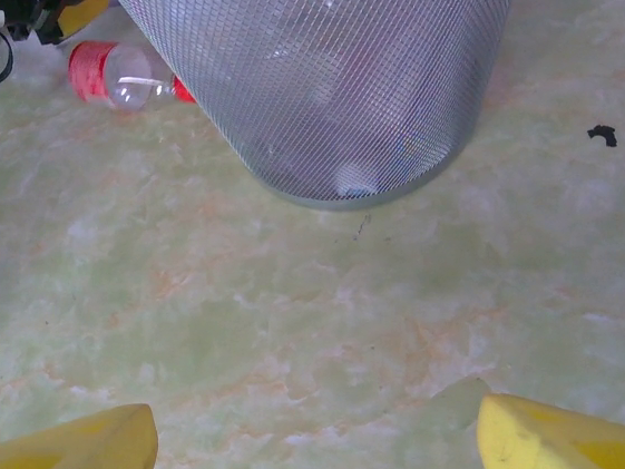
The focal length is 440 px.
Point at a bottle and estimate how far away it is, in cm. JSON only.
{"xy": [117, 76], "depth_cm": 40.1}
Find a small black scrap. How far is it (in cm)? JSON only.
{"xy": [605, 132], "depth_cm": 31.9}
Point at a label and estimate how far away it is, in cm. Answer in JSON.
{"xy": [87, 60], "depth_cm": 40.1}
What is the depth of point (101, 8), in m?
0.437
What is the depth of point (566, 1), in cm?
37.5
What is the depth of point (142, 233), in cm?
38.0
